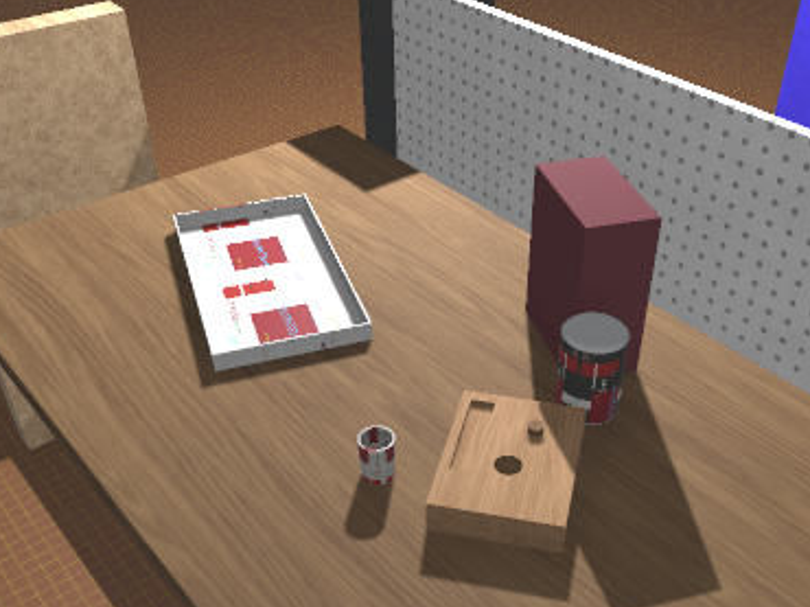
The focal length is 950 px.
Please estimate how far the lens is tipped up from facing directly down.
56°
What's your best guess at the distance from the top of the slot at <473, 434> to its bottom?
0.6 centimeters
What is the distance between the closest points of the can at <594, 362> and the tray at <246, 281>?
25.0 centimeters
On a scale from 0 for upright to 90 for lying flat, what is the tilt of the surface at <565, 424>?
90°
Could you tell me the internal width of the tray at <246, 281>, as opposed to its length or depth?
19.2 centimeters
